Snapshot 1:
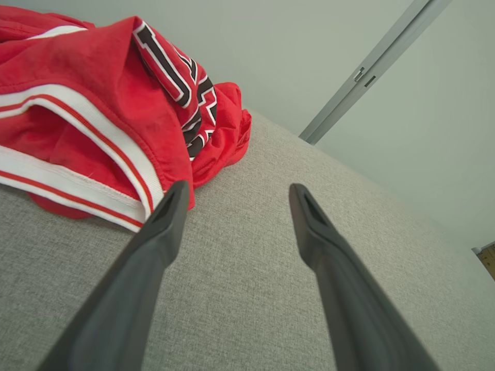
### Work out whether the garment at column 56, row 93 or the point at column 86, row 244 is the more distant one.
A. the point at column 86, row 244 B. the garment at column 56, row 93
A.

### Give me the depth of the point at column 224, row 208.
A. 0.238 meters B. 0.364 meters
A.

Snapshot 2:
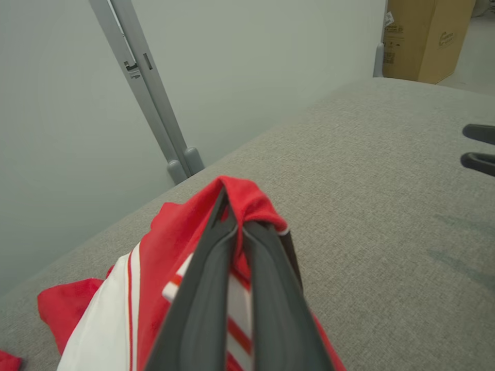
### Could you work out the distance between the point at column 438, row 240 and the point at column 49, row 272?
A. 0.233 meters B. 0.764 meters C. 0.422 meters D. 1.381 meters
C.

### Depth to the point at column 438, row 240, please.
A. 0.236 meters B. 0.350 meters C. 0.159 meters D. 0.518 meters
A.

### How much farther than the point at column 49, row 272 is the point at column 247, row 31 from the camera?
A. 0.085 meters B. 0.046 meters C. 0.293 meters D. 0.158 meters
C.

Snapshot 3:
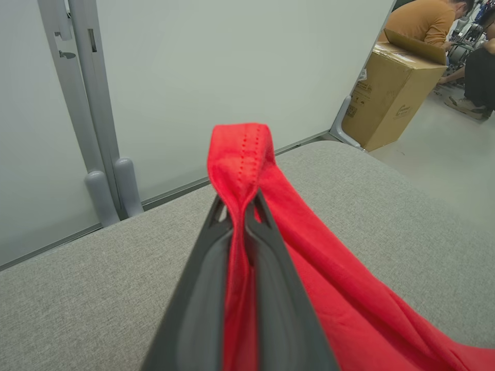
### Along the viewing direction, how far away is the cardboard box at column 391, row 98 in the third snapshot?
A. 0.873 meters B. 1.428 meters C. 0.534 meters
A.

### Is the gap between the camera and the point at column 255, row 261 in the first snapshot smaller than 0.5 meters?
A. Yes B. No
A.

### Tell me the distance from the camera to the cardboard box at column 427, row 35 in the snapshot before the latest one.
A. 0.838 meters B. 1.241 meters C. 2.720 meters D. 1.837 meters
A.

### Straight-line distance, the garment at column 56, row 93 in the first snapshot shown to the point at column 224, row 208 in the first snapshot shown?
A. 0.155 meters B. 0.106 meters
A.

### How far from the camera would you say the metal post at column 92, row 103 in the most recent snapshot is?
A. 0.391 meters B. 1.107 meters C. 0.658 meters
A.

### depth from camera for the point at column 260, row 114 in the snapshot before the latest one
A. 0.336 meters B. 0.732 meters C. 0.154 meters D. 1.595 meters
B.

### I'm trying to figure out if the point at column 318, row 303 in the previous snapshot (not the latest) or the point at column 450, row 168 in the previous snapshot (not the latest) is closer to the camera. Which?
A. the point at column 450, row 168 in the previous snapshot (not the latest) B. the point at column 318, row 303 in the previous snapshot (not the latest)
B.

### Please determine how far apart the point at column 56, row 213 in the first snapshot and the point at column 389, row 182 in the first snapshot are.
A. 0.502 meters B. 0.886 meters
B.

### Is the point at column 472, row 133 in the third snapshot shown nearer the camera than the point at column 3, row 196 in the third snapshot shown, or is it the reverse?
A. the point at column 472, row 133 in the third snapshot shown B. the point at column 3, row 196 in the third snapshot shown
B.

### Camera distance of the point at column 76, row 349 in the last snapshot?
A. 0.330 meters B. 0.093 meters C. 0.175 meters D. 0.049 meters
C.

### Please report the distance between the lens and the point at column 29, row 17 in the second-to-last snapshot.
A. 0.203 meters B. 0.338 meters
B.

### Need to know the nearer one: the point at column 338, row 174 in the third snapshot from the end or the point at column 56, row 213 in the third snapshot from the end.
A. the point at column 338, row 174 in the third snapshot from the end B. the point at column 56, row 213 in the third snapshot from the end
B.

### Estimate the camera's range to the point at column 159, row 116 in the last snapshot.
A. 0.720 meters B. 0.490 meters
B.

